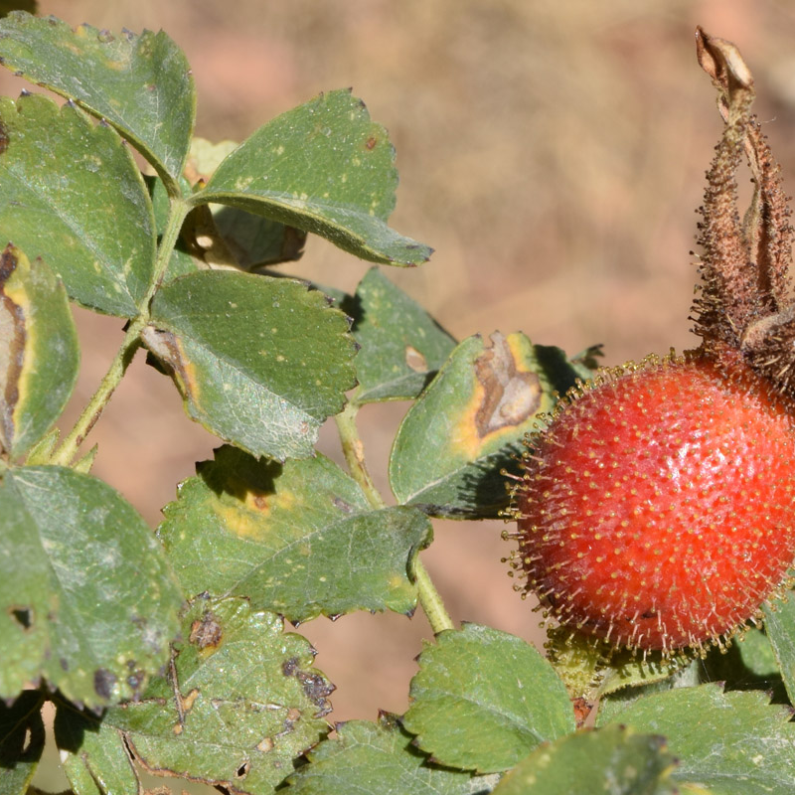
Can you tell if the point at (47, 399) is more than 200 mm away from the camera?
No.
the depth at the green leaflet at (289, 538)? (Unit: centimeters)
It's roughly 9.8 cm from the lens.
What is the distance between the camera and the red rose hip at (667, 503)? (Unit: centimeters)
The depth is 9.3 cm.
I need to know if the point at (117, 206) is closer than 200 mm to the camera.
Yes.
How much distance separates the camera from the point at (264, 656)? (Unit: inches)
Estimated at 3.6 in.
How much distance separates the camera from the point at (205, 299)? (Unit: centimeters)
Somewhere near 9.1 cm.
